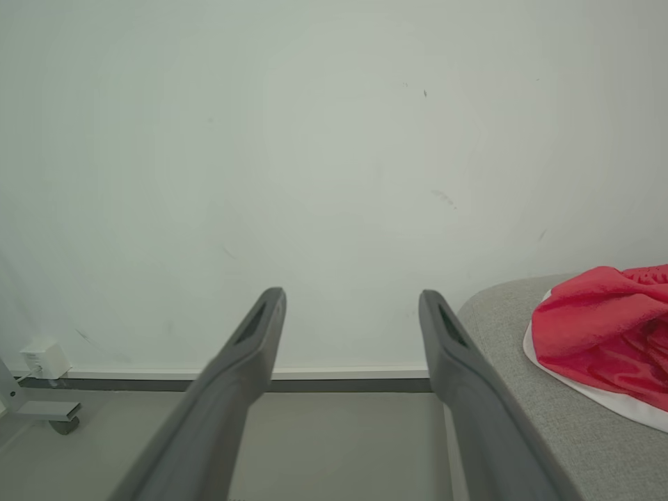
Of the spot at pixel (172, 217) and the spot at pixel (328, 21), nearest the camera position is the spot at pixel (328, 21).
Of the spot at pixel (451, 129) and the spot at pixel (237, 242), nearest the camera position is the spot at pixel (451, 129).
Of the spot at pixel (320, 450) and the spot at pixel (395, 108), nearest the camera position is the spot at pixel (395, 108).
